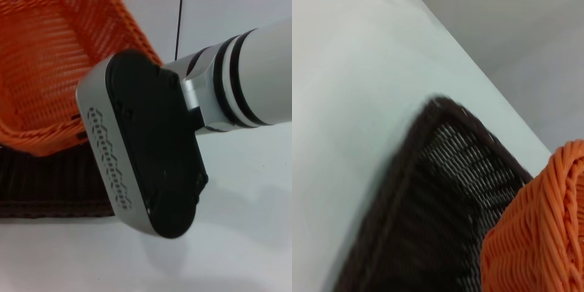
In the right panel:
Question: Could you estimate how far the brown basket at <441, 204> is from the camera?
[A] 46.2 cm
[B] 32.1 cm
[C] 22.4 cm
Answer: A

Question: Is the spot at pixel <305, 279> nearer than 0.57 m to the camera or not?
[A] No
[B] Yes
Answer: B

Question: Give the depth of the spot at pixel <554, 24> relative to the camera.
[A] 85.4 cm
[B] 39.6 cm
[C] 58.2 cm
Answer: C

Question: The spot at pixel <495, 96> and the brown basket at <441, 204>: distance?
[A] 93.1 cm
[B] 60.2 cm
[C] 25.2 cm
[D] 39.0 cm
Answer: C

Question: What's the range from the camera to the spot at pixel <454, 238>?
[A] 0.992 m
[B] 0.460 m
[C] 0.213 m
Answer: B

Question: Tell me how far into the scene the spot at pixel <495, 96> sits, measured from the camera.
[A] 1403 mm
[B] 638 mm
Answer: B

